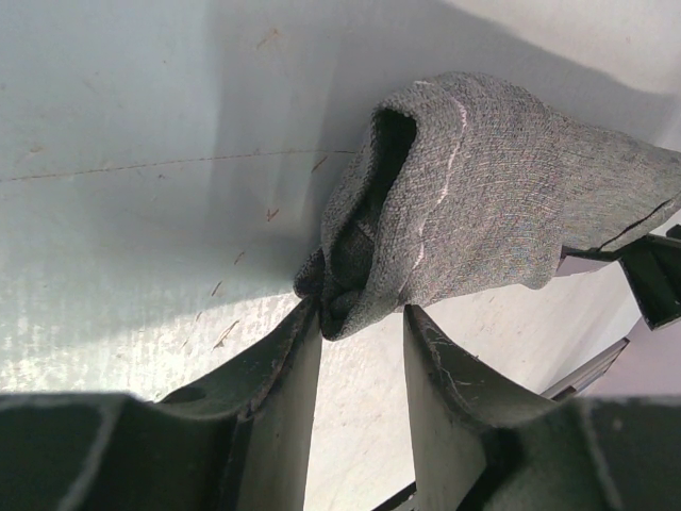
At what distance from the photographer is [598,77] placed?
19.4cm

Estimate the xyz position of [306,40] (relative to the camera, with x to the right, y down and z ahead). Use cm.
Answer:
(-0.8, -5.0, 10.6)

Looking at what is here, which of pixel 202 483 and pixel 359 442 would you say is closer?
pixel 202 483

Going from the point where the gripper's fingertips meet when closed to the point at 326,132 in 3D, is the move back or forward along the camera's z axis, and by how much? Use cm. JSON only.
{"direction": "back", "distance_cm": 2.4}

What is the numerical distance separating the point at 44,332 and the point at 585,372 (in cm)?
72.1

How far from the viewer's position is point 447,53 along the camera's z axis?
13.4 cm

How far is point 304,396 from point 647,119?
0.27 meters

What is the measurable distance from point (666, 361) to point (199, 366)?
847mm

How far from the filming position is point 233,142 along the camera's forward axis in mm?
111

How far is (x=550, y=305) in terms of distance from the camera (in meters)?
0.35

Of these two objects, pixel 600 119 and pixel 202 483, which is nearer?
pixel 202 483

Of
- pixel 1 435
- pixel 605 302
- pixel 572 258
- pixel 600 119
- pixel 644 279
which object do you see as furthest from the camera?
pixel 605 302

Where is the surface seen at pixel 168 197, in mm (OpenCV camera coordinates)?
(-40, -14, 109)

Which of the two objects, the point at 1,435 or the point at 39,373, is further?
the point at 39,373

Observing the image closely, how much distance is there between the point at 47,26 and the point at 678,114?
0.34m

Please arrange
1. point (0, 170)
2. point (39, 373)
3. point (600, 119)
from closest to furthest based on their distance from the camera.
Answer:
point (0, 170)
point (39, 373)
point (600, 119)

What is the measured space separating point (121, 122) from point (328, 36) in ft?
0.17

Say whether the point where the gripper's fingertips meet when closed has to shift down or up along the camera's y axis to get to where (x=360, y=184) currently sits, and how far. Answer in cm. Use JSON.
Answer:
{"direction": "up", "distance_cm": 3.7}

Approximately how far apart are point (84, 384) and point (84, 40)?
0.288 feet

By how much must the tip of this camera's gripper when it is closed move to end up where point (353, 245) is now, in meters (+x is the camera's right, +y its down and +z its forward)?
(-0.004, -0.021, -0.020)

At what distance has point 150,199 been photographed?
107mm

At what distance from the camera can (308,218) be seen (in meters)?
0.14

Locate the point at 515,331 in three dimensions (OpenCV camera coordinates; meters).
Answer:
(0.134, 0.058, 0.340)

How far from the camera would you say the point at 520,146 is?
13.1 centimetres

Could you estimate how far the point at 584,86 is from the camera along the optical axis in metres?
0.19

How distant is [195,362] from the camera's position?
0.15m

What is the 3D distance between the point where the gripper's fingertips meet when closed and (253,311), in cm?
3.5
